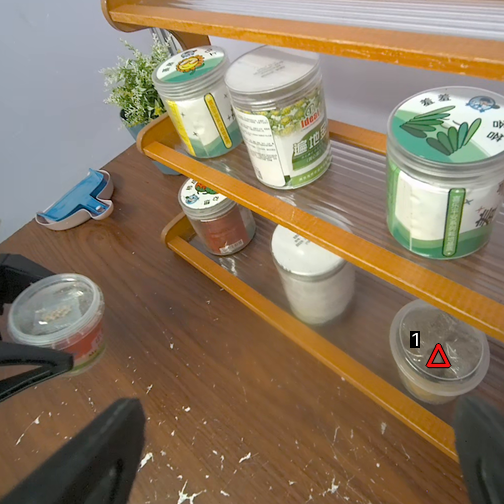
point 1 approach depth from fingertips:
15.2 centimeters.
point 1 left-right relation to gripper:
Right.
